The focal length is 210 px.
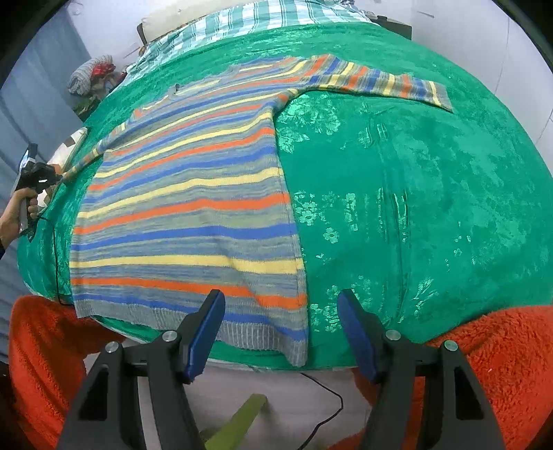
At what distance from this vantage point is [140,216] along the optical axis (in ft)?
0.714

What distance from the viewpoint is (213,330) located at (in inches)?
3.68

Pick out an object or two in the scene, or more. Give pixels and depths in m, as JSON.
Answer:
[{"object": "striped sweater", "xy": [193, 215], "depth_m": 0.201}, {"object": "green bedspread", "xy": [414, 190], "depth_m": 0.170}]

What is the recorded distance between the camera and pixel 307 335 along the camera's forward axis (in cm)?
16.1

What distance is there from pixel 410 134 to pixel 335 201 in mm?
139

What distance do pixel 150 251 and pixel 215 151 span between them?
13.8cm

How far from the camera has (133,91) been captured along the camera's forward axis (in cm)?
57.1

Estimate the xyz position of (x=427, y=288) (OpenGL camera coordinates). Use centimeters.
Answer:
(13.0, -4.5, -15.2)

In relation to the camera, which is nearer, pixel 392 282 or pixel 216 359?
pixel 392 282

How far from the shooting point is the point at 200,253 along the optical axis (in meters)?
0.189

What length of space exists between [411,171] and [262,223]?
0.512 feet

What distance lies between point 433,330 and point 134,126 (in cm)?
57.8

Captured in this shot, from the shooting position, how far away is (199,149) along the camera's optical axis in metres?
0.242

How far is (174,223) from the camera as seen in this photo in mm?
204

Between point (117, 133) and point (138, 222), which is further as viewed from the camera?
point (117, 133)

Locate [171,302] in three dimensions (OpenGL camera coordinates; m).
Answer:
(-0.109, -0.065, -0.189)

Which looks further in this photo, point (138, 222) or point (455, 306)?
point (138, 222)

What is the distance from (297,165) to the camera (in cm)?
20.1
